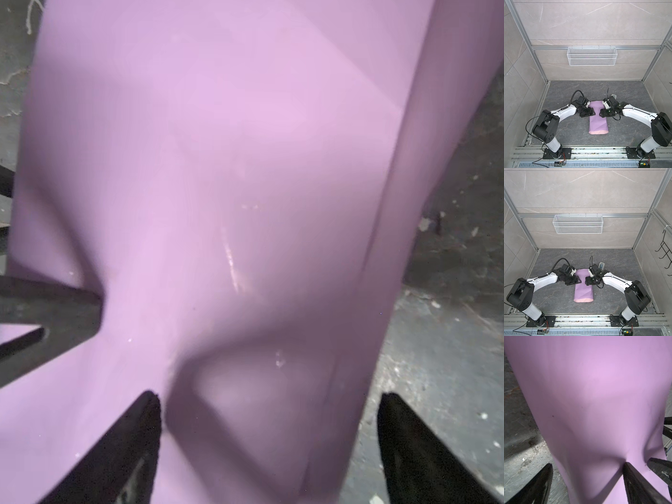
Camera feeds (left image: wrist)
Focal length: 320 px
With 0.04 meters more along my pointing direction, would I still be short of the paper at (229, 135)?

nope

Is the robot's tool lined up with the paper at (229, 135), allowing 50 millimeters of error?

nope

